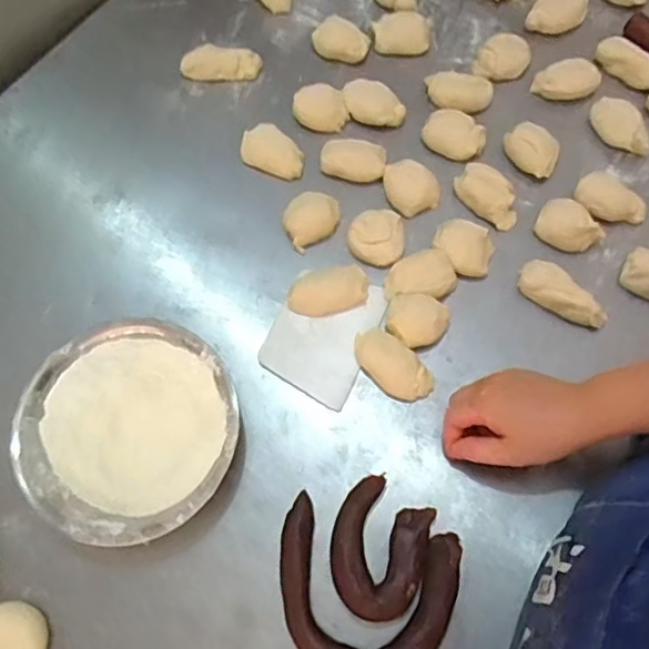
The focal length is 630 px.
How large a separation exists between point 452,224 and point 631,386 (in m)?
0.246

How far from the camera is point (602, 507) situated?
451 millimetres

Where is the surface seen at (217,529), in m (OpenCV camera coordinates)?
(-0.094, 0.181, 0.559)

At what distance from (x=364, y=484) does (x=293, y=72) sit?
49.2 cm

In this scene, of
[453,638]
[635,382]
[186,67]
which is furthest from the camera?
[186,67]

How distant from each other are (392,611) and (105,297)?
1.338 feet

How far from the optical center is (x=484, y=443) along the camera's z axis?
0.537 metres

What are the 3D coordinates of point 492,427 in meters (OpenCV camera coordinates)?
(0.140, 0.086, 0.529)

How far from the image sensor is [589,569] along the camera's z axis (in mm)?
417

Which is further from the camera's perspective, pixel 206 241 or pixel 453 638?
pixel 206 241

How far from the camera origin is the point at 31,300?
26.48 inches

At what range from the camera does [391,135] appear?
708mm

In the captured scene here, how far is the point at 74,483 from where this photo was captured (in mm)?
557

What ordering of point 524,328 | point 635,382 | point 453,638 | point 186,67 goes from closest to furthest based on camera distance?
1. point 635,382
2. point 453,638
3. point 524,328
4. point 186,67

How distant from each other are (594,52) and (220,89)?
1.459ft

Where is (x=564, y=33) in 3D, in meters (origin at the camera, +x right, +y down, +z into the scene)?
(0.283, -0.343, 0.750)

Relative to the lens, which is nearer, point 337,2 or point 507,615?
point 507,615

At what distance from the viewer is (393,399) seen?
598 millimetres

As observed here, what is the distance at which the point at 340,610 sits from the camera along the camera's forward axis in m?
0.533

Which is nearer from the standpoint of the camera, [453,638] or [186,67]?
[453,638]

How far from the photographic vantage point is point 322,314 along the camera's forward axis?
2.060 feet

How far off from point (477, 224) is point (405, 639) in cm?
39.3

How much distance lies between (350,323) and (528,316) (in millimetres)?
176
